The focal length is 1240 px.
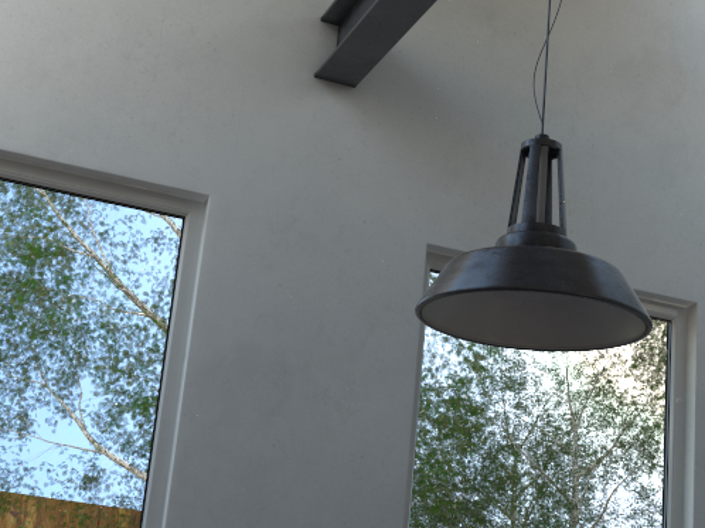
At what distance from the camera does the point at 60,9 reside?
11.8ft

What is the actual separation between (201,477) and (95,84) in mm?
1167

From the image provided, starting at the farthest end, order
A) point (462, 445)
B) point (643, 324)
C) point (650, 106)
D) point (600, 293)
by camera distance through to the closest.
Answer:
point (650, 106) > point (462, 445) > point (643, 324) > point (600, 293)

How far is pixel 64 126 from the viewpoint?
3514mm

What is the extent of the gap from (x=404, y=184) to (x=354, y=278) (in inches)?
14.0

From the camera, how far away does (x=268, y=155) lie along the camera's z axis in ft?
12.2

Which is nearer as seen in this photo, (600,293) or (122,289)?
(600,293)

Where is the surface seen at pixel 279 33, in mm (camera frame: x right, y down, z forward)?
(-221, -712, 3830)

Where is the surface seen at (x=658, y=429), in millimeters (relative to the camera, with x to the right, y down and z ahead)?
(990, 541, 4049)

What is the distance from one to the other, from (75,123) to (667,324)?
2.03 metres

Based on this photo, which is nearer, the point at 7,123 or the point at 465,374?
the point at 7,123

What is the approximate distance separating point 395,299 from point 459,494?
2.03 feet

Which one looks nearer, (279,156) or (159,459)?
(159,459)

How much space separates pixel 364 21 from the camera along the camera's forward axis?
346cm

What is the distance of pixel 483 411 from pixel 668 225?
94 cm

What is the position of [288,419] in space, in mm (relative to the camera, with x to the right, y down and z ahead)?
(-192, 446, 3533)

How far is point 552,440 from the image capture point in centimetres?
390

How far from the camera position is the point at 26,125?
3475 millimetres

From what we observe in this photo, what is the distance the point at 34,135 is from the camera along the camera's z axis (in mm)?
3476

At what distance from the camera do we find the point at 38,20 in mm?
3564

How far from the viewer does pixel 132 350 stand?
3.52 meters

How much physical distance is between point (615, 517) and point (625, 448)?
0.23 m

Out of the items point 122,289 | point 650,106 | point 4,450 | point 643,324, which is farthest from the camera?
point 650,106
